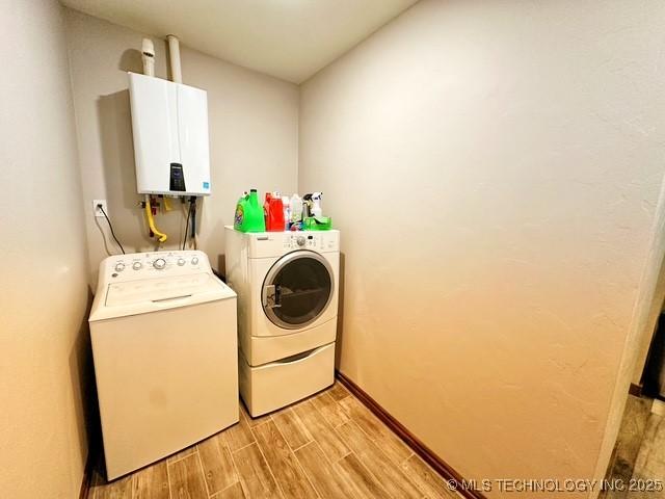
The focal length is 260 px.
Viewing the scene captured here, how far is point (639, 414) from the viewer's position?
1754mm

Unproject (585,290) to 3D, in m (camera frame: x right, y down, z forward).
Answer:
(0.82, 0.13, 0.86)

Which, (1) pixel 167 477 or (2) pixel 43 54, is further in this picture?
(1) pixel 167 477

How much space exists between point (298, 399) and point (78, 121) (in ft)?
7.04

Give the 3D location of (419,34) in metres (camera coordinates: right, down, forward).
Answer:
(0.42, -1.05, 1.29)

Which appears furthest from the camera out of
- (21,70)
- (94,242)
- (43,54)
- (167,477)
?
(94,242)

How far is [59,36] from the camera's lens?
1.30 m

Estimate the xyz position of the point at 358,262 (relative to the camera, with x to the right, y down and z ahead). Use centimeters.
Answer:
(18, 9, 176)

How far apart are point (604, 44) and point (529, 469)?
1473 mm

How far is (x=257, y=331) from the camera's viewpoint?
5.04 ft

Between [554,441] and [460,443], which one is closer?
[554,441]

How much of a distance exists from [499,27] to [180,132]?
5.34 ft

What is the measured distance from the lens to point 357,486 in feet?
4.15

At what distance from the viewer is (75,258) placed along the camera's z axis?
1284 mm

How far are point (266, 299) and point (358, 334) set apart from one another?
0.70 meters

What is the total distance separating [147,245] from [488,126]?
2057 mm

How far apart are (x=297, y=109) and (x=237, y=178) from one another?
0.81 meters

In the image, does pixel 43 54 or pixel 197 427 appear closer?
pixel 43 54

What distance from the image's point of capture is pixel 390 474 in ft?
4.33

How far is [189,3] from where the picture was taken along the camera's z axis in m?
1.34

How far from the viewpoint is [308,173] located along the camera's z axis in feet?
7.28

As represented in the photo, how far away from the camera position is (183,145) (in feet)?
5.13

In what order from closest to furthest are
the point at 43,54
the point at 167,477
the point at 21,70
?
the point at 21,70, the point at 43,54, the point at 167,477
